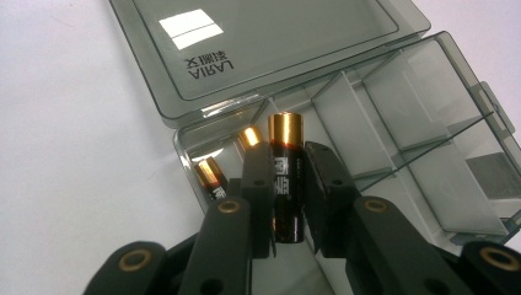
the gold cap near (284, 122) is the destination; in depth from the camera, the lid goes closer
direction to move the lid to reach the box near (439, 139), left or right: right
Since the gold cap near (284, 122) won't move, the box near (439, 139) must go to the left in the image to meet it.
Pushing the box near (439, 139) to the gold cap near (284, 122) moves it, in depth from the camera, closer
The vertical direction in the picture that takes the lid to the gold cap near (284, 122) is down.
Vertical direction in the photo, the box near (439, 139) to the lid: up.
